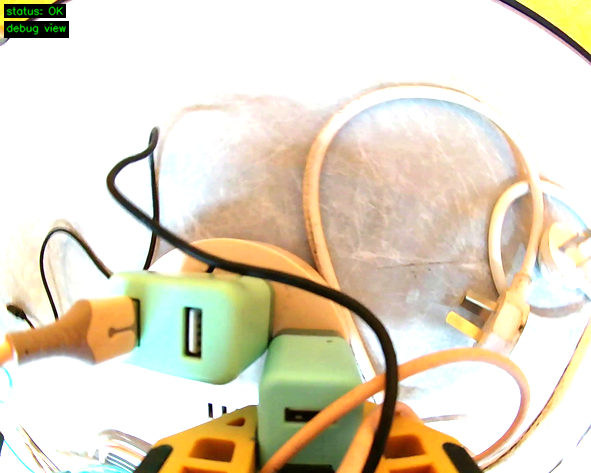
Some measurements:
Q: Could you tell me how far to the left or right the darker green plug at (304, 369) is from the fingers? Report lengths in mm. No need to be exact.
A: left 1 mm
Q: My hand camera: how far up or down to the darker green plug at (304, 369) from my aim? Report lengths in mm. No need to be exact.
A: up 30 mm
